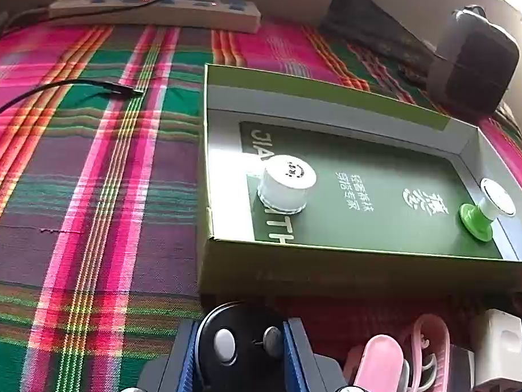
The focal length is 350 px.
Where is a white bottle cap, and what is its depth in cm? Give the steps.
Location: (287, 182)
Endpoints: (261, 176), (309, 191)
Size in pixels = sqrt((309 - 261)^2 + (191 - 176)^2) = 50 px
Actual size ≈ 2.4 cm
Depth = focal length * actual size / size in pixels = 350 * 2.4 / 50 = 16.8 cm
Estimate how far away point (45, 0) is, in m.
0.370
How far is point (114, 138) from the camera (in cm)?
19.8
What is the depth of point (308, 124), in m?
0.238
